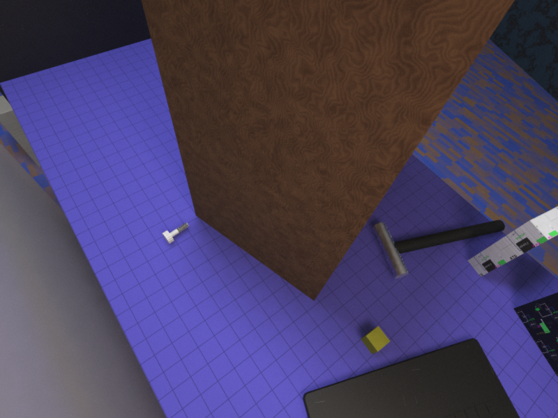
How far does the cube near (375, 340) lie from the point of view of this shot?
53 centimetres.
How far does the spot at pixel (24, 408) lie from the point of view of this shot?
36 centimetres.
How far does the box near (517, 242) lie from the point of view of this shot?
55 centimetres.
